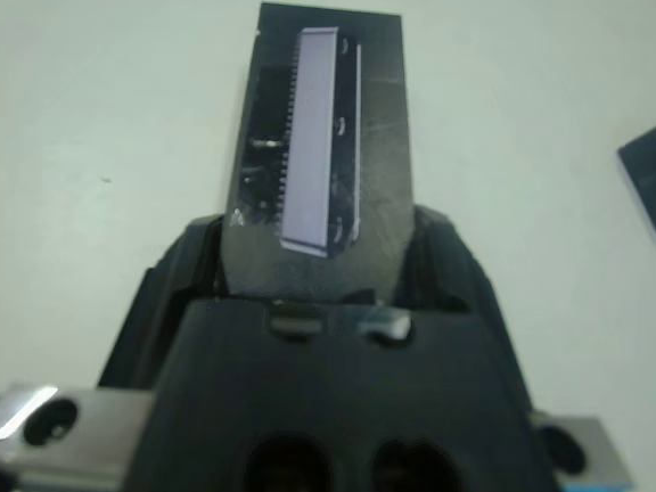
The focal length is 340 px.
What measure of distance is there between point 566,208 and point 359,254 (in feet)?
0.388

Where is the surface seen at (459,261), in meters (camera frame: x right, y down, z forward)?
(0.032, 0.004, 0.085)

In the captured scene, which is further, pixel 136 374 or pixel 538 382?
pixel 538 382

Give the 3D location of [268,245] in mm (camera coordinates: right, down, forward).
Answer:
(-16, 0, 91)

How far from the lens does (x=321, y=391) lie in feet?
0.153

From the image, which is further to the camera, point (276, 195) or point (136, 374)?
point (276, 195)

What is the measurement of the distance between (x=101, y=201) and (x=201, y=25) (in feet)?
0.295

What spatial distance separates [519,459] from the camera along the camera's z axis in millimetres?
43

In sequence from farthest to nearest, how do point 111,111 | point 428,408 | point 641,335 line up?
point 641,335
point 111,111
point 428,408

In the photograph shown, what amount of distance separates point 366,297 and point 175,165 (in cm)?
8.4

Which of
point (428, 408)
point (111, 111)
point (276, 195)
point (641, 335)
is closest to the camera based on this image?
point (428, 408)

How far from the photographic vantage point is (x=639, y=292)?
150 millimetres

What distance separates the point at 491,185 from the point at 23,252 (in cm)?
17.6

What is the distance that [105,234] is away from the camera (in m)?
0.108

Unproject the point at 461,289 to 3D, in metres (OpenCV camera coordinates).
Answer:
(0.030, 0.010, 0.077)

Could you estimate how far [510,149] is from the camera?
0.158 meters

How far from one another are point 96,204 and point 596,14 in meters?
0.307

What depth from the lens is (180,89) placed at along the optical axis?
131 millimetres

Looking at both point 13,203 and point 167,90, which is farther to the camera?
point 167,90

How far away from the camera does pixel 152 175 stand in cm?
11.6

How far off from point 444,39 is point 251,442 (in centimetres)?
19.8

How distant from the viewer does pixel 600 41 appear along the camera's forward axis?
0.209 m

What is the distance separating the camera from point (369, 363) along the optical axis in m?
0.051
